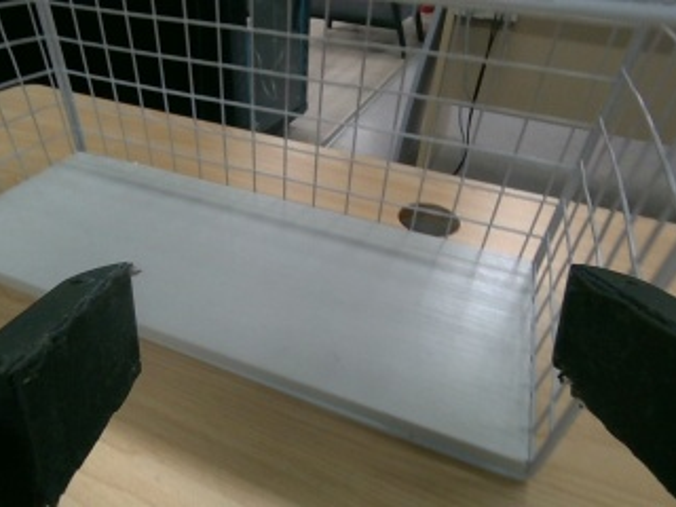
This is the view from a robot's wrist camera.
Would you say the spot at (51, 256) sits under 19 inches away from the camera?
Yes.
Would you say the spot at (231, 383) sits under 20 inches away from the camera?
Yes.
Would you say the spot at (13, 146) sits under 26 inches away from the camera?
Yes.
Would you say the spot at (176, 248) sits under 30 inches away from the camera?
Yes.
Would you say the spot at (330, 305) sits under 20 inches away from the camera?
Yes.
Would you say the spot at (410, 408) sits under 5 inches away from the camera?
No.
